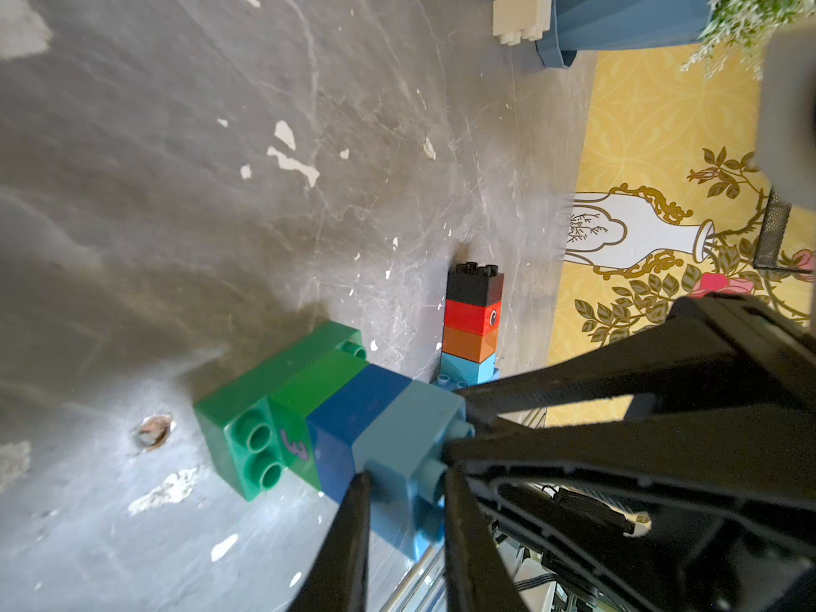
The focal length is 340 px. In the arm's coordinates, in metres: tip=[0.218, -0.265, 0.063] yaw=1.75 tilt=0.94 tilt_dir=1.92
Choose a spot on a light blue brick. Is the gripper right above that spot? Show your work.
Light blue brick: at (403, 424)
Where the gripper would land: (398, 490)
Gap right in the picture: about 0.009 m
Gap up in the picture: about 0.013 m
Picture right, in the arm's axes = (cos(yaw), sin(yaw)) = (cos(1.75), sin(1.75)) = (-0.178, 0.984)
Picture up, in the arm's axes = (-sin(yaw), cos(yaw)) = (-0.984, -0.178)
Move = gap right * picture right + gap up * picture up = 0.009 * (-0.178, 0.984) + 0.013 * (-0.984, -0.178) = (-0.014, 0.007) m
New position = tip + move = (0.218, -0.265) + (-0.014, 0.007) = (0.204, -0.258) m
Distance to move = sqrt((-0.014)^2 + 0.007^2) = 0.016 m
Lined up (within 0.02 m)? 0.016 < 0.02, so yes
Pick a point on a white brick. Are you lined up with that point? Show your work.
White brick: at (523, 21)
Where the gripper would land: (398, 490)
Gap right in the picture: about 0.218 m
Gap up in the picture: about 0.170 m
Picture right, in the arm's axes = (cos(yaw), sin(yaw)) = (cos(1.75), sin(1.75)) = (-0.178, 0.984)
Picture up, in the arm's axes = (-sin(yaw), cos(yaw)) = (-0.984, -0.178)
Move = gap right * picture right + gap up * picture up = 0.218 * (-0.178, 0.984) + 0.170 * (-0.984, -0.178) = (-0.206, 0.184) m
New position = tip + move = (0.218, -0.265) + (-0.206, 0.184) = (0.012, -0.081) m
Distance to move = sqrt((-0.206)^2 + 0.184^2) = 0.276 m
Lined up (within 0.02 m)? 0.276 >= 0.02, so no
